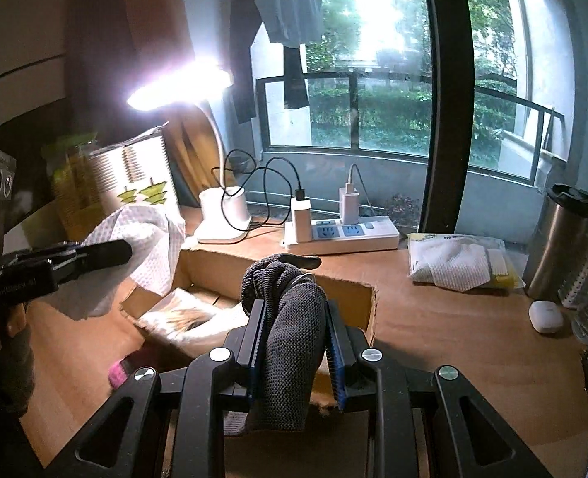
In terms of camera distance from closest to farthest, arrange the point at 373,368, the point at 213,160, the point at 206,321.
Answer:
1. the point at 373,368
2. the point at 206,321
3. the point at 213,160

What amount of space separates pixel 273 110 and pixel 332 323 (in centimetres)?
53.4

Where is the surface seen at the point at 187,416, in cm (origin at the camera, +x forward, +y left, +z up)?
(5.0, 2.7, -4.6)

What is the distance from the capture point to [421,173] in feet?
1.576

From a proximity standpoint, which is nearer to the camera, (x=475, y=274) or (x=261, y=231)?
(x=475, y=274)

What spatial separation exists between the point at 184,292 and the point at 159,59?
16.81 inches

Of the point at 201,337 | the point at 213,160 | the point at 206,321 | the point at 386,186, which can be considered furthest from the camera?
the point at 386,186

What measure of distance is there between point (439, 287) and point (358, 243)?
0.146m

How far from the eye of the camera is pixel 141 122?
1.385ft

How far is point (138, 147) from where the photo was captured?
0.339 metres

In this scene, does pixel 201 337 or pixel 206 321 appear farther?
pixel 206 321

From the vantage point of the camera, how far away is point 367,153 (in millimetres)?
502

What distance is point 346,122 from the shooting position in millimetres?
484

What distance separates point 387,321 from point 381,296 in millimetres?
44

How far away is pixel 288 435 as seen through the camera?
0.581 ft

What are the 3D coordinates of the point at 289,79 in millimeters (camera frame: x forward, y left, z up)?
(471, 10, 342)

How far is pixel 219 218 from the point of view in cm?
46.6

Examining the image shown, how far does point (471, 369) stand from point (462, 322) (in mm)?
71

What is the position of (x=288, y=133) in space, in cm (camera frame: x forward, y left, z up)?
(53.6, 1.3, 23.7)

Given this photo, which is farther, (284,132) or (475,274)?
(284,132)

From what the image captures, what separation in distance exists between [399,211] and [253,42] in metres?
0.510

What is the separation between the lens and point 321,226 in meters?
0.426

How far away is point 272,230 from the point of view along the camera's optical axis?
484mm
